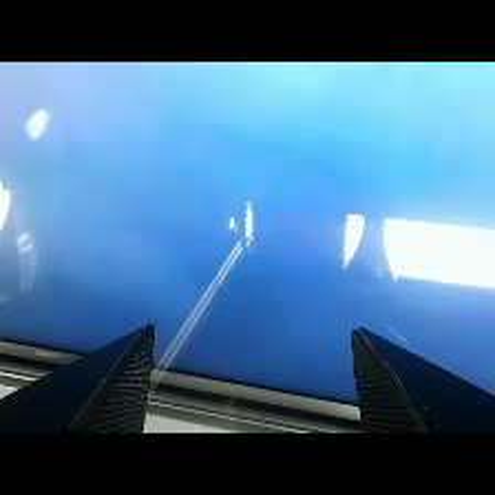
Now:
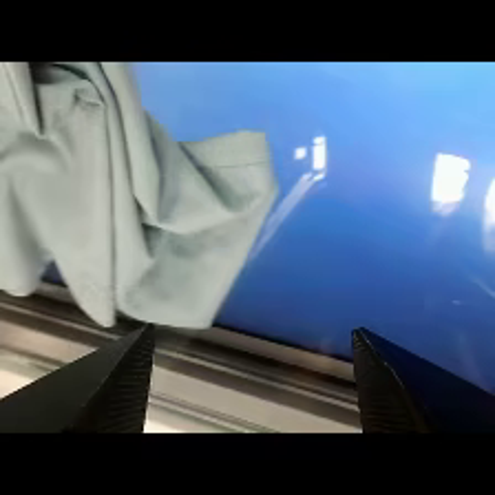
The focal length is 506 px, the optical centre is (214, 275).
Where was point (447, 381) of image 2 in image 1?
on the gripper
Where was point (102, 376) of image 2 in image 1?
on the gripper
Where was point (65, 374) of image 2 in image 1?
on the gripper
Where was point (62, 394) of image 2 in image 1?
on the gripper
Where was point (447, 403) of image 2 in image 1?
on the gripper
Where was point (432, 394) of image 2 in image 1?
on the gripper
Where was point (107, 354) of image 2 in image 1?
on the gripper
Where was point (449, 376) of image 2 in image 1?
on the gripper
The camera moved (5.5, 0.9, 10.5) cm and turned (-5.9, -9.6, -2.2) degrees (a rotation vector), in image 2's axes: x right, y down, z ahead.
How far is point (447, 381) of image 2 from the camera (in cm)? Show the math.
Same point in image 1: it moves with the camera, so can't triangulate
Estimated depth ≈ 12.7 cm
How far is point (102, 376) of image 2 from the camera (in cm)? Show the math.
Same point in image 1: it moves with the camera, so can't triangulate
Estimated depth ≈ 13.6 cm
